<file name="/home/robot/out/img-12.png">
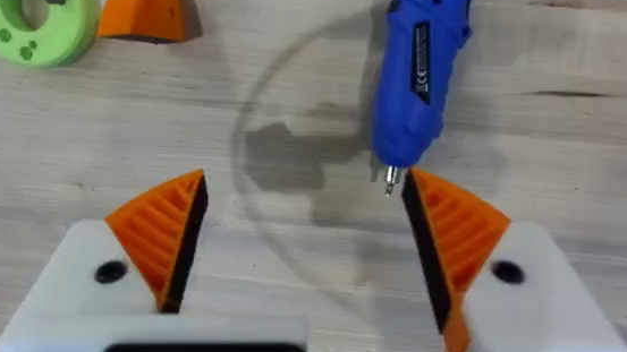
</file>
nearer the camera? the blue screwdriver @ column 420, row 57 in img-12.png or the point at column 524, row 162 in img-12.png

Should be the blue screwdriver @ column 420, row 57 in img-12.png.

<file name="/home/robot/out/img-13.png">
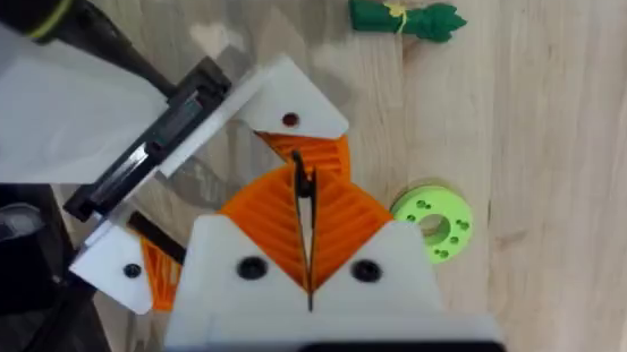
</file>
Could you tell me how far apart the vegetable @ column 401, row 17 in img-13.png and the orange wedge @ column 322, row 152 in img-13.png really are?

Approximately 19.1 cm.

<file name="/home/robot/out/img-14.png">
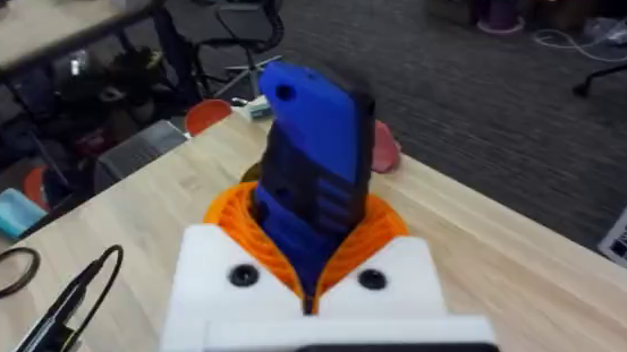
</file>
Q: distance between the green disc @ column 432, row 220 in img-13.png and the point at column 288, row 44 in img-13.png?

It's about 24.3 cm.

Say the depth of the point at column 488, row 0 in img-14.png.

That's 293.9 cm.

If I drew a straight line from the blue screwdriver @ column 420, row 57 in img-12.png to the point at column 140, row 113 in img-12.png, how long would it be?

The distance is about 21.5 cm.

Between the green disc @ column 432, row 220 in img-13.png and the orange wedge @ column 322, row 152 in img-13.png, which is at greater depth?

The green disc sits farther back.

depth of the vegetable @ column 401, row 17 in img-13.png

It's 36.3 cm away.

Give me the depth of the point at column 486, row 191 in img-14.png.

The point at column 486, row 191 in img-14.png sits about 196.8 cm away.

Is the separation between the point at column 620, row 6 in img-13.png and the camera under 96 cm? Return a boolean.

True

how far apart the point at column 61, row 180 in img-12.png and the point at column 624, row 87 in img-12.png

About 43.9 cm, straight-line.

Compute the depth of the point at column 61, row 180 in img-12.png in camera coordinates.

Depth: 34.1 cm.

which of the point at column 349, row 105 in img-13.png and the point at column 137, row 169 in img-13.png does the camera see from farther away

The point at column 349, row 105 in img-13.png.

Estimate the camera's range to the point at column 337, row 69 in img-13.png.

That's 39.3 cm.

